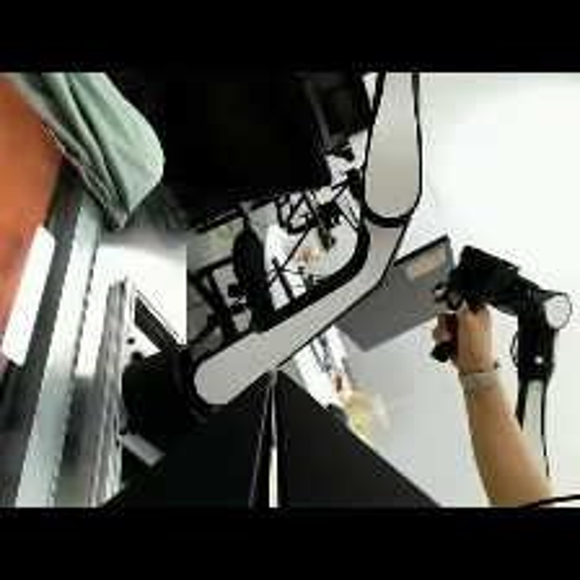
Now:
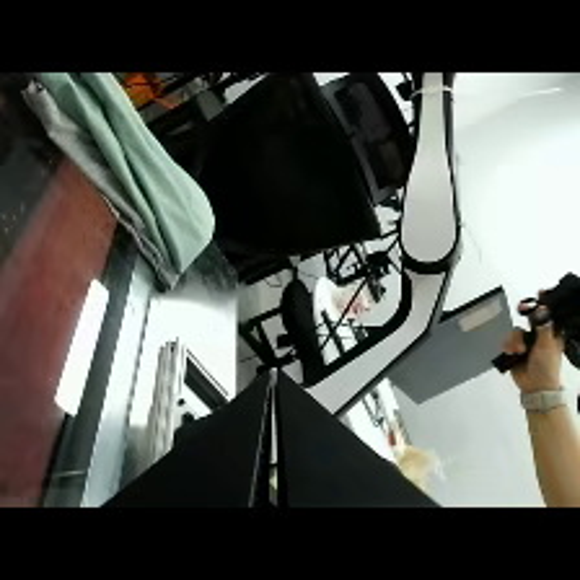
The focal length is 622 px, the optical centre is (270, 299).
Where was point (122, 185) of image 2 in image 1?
[68, 117]
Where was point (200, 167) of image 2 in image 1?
[150, 104]
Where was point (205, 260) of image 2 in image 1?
[156, 202]
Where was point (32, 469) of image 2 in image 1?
out of view
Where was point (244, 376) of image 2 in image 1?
[194, 321]
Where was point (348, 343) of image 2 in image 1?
[298, 290]
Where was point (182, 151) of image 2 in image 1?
[132, 88]
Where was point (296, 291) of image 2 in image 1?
[247, 240]
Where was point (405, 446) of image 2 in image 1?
[350, 392]
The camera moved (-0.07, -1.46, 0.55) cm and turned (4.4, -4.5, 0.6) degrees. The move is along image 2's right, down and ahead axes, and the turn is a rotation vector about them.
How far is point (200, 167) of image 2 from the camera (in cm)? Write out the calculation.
Same point in image 1: (150, 104)
Lens distortion: small
With the camera's turn undone = (150, 104) rotated by (-4.4, 4.5, -0.6) degrees = (200, 158)
Shift in y = 158 - 167 = -9 px, too small to triangulate
Depth ≈ 162.9 cm
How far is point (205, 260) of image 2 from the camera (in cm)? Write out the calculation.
Same point in image 1: (156, 202)
Lens distortion: small
With the camera's turn undone = (156, 202) rotated by (-4.4, 4.5, -0.6) degrees = (206, 252)
Shift in y = 252 - 260 = -8 px, too small to triangulate
Depth ≈ 108.9 cm
